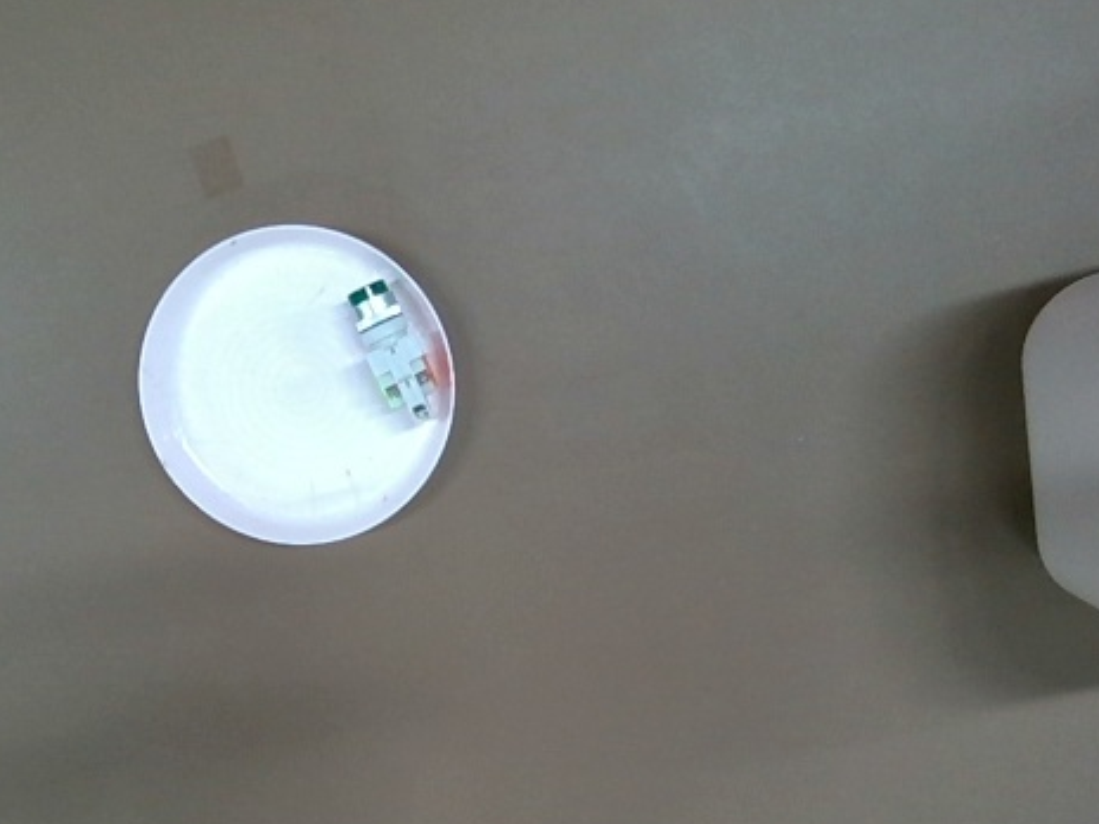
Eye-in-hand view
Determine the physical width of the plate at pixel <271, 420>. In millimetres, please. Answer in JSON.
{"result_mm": 187}
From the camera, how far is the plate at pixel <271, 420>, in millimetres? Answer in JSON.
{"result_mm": 555}
